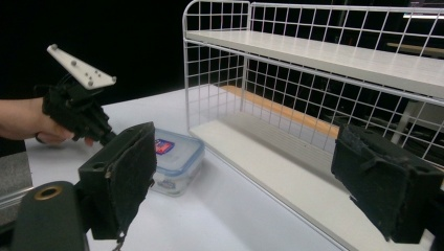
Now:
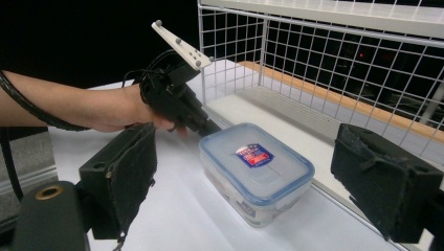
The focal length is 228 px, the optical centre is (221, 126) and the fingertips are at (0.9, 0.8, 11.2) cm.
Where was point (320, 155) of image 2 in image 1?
[296, 179]
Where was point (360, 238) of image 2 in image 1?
out of view
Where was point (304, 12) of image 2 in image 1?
[279, 53]
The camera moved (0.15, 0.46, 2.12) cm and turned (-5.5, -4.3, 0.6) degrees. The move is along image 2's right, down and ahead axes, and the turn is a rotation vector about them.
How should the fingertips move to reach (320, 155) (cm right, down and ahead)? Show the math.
Same point in image 1: (296, 179)
Lens distortion: small
Corrected for the turn = (296, 179) rotated by (5.5, 4.3, -0.6) degrees = (314, 157)
Shift in x = 314 - 320 = -6 px, too small to triangulate
Depth by eye ≈ 31.8 cm
Right of the camera ≈ 14.0 cm
Down from the camera ≈ 4.1 cm
Offset = (right, down, depth) - fingertips = (14.0, 4.1, 31.8) - (0.9, 0.8, 11.2) = (13.1, 3.3, 20.6) cm
Would the fingertips close on that exact spot? no
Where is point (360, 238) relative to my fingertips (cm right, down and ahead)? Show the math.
Same point in image 1: out of view, so can't triangulate
Depth by eye ≈ 23.1 cm
Right of the camera ≈ 14.3 cm
Down from the camera ≈ 11.6 cm
Offset = (right, down, depth) - fingertips = (14.3, 11.6, 23.1) - (0.9, 0.8, 11.2) = (13.4, 10.8, 11.9) cm
Would the fingertips close on that exact spot? no
